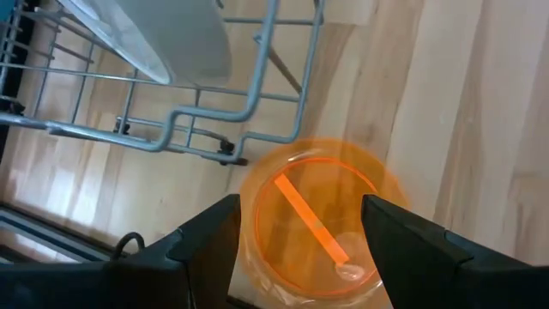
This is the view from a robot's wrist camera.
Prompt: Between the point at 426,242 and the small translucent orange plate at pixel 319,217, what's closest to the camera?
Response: The point at 426,242

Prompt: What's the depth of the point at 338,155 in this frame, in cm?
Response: 25.2 centimetres

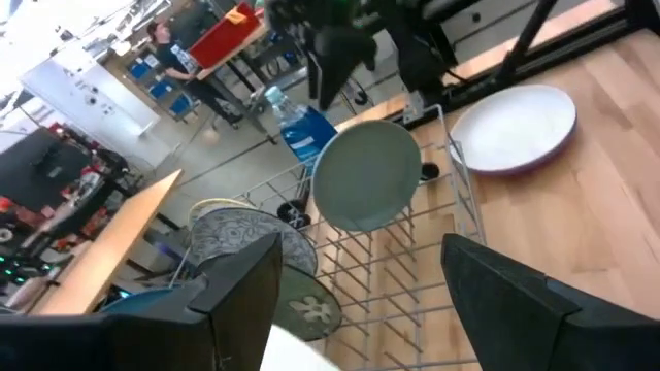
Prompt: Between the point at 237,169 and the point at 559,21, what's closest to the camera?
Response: The point at 559,21

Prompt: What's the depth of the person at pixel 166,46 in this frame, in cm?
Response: 375.9 centimetres

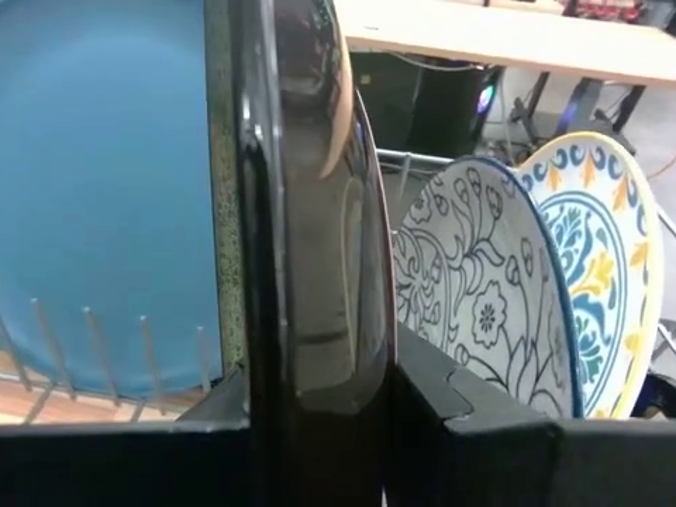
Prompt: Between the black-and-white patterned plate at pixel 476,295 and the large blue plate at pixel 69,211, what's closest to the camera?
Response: The black-and-white patterned plate

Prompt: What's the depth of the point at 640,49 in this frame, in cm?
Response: 167.5 centimetres

